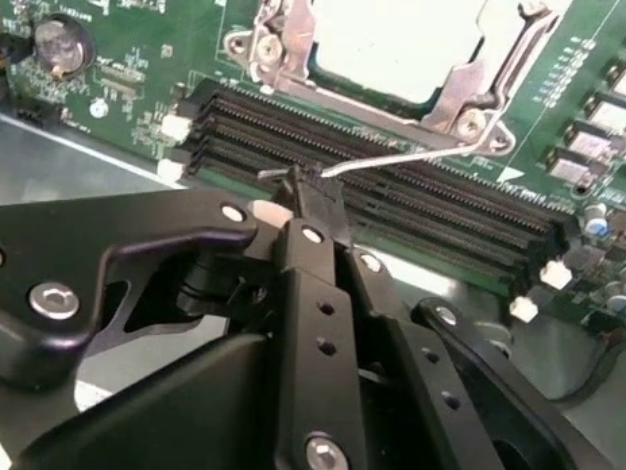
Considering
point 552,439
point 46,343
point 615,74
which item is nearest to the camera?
point 46,343

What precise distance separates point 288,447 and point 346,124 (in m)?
0.144

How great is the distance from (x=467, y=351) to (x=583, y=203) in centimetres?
10.2

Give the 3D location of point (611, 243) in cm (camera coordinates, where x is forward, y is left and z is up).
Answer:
(19.7, -10.5, -0.3)

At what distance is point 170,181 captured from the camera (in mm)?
220

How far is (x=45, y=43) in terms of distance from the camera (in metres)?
0.192

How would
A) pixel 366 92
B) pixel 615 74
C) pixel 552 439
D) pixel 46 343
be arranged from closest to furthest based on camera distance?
1. pixel 46 343
2. pixel 552 439
3. pixel 615 74
4. pixel 366 92

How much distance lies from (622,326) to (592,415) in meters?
0.042

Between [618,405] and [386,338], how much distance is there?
0.477 ft

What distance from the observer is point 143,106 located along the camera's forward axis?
0.678 feet

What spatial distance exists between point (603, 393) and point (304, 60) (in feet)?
0.532

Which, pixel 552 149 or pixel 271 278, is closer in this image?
pixel 271 278

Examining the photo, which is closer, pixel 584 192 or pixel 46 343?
pixel 46 343

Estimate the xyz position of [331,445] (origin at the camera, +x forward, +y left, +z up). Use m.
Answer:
(0.068, -0.002, -0.026)

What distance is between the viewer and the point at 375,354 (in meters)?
0.107

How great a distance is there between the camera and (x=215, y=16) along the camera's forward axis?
0.578 ft

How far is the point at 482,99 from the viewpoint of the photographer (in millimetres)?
170

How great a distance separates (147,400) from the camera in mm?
68

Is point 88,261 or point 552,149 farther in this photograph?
point 552,149

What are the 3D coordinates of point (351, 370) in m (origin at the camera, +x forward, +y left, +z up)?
(0.083, -0.006, -0.021)

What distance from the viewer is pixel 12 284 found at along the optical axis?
0.069 meters

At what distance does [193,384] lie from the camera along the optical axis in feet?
0.245

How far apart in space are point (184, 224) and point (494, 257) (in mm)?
142
